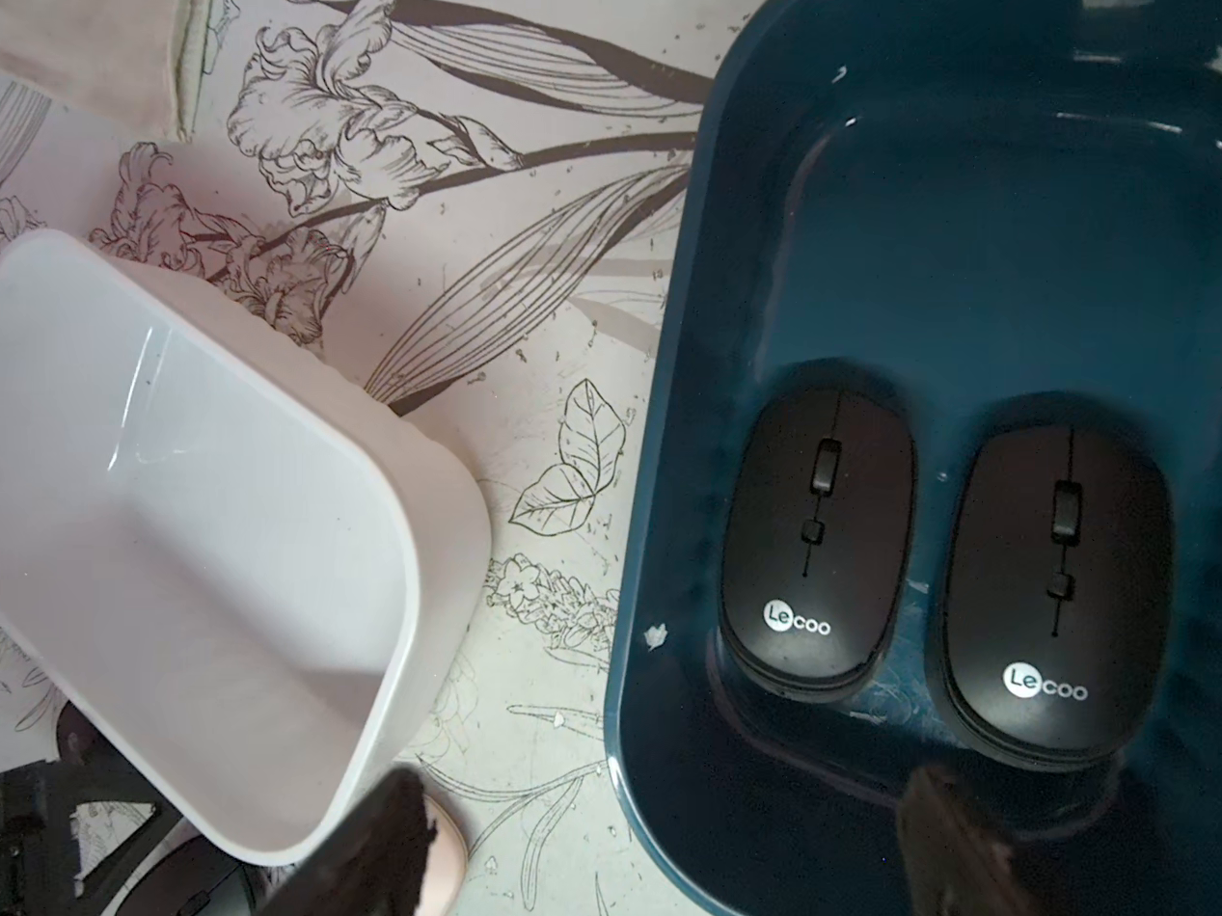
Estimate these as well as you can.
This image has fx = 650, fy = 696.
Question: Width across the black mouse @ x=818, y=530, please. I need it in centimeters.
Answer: 5.5

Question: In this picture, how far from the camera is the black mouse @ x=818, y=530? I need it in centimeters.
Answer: 20.4

